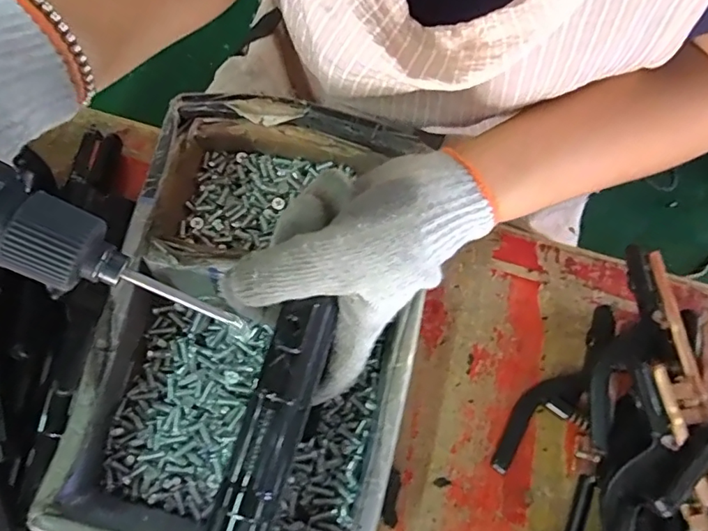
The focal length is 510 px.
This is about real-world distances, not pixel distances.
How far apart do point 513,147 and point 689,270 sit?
1043 millimetres

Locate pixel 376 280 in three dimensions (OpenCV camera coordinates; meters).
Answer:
(0.011, 0.007, 0.247)

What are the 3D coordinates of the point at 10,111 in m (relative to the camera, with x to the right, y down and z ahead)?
(-0.139, -0.063, 0.201)

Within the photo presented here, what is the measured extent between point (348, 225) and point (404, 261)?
32 mm

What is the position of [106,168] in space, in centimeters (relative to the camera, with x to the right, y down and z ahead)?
(-17.2, -6.8, 34.8)

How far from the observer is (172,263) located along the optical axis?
0.300 metres

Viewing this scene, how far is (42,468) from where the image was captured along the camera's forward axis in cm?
30.0

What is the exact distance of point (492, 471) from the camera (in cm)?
32.2

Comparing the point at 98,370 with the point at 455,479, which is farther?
the point at 455,479

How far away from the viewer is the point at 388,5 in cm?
22.2

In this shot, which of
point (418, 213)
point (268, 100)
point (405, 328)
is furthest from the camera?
point (268, 100)

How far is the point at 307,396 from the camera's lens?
10.02 inches

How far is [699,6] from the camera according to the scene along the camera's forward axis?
0.212m

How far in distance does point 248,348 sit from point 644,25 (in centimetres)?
27.2

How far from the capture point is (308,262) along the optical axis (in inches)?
9.41

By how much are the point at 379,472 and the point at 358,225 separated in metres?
0.125

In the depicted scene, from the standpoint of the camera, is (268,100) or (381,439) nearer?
(381,439)

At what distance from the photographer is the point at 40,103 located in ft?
0.698

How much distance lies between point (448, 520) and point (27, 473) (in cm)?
24.6

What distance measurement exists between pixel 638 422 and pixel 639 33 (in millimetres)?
199

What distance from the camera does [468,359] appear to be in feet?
1.103

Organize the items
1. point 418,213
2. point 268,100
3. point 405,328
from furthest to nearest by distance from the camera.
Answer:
point 268,100, point 405,328, point 418,213
